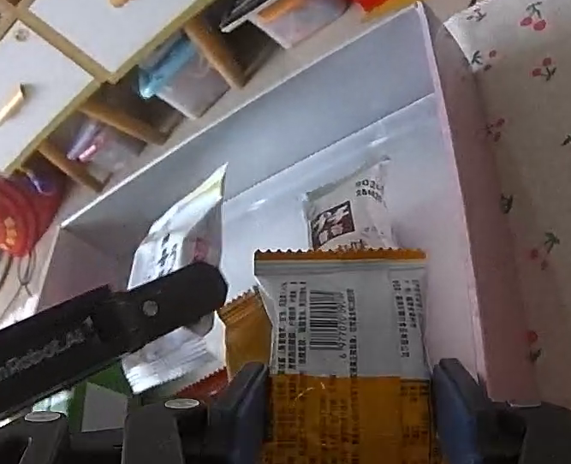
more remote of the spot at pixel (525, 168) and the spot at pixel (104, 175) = the spot at pixel (104, 175)
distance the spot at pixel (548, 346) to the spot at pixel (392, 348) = 73 mm
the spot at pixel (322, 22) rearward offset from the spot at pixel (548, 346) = 843 mm
